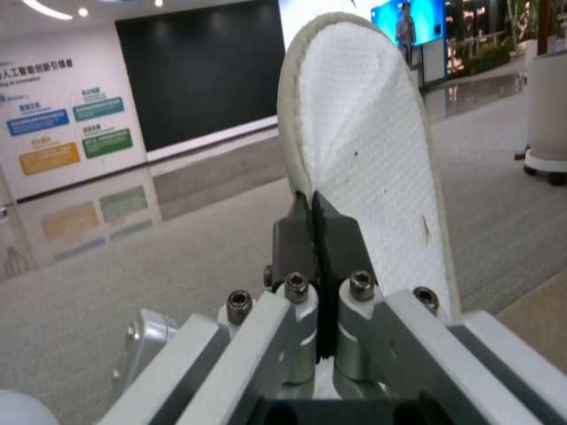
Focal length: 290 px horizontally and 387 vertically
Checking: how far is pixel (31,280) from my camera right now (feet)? about 6.2 ft
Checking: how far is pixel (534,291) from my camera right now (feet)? about 2.8 ft
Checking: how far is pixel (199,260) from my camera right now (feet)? about 5.4 ft
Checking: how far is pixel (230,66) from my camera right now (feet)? about 15.0 ft
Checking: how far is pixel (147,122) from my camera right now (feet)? about 14.3 ft
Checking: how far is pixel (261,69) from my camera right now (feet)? about 15.5 ft
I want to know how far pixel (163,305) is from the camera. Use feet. about 4.3 ft
